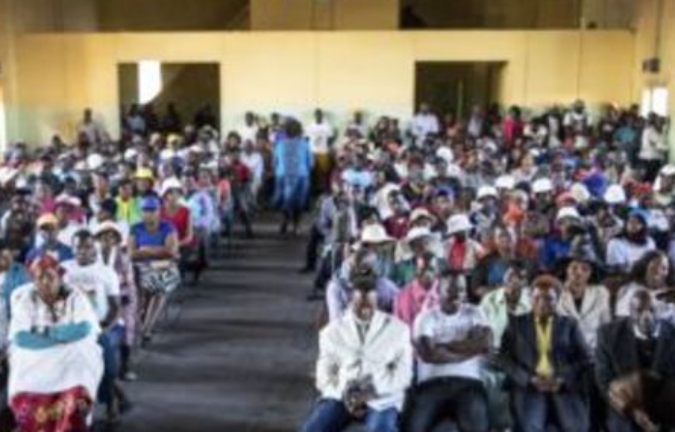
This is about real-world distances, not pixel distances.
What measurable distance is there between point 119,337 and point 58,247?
855mm

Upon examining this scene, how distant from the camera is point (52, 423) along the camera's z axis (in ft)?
18.5

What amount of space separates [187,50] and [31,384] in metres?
13.8

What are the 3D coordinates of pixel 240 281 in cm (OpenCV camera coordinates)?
(-102, 68, 1064)

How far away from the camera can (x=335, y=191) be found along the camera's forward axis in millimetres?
11277

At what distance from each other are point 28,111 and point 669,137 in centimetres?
1117

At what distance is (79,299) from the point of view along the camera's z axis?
588 cm

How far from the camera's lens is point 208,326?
8835 millimetres

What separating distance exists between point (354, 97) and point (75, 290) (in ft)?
43.5

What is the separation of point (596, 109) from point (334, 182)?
26.1 feet

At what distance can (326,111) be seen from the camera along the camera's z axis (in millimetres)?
18835

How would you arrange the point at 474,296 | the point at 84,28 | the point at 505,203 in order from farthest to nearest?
the point at 84,28, the point at 505,203, the point at 474,296

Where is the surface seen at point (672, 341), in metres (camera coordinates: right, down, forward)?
(1.74, 0.66, 5.41)

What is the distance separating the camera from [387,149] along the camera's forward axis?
14467 mm

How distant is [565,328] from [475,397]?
602 millimetres

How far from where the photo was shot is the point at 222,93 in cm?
1904

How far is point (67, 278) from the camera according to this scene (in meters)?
6.47

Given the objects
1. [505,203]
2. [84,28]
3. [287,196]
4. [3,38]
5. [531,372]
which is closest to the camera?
[531,372]

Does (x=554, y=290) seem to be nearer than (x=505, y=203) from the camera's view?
Yes

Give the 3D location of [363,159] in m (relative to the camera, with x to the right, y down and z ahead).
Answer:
(0.31, -0.69, 12.82)

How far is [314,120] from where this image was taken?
1867 cm

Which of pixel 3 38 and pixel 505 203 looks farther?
pixel 3 38
